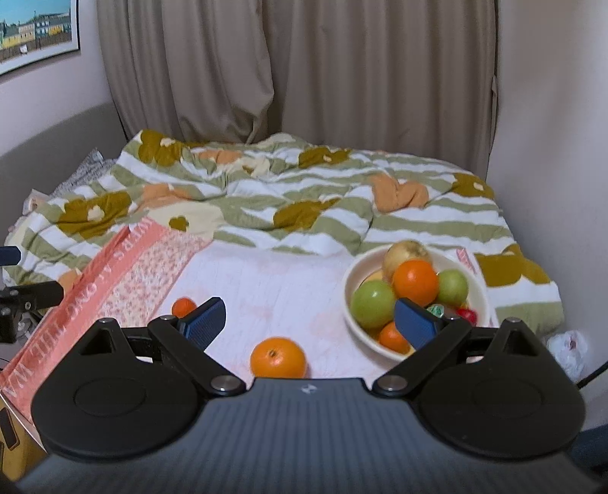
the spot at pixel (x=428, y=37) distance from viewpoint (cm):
99.7
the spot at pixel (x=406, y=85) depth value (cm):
118.2
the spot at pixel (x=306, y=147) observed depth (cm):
130.6
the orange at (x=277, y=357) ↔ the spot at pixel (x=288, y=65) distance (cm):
133.9
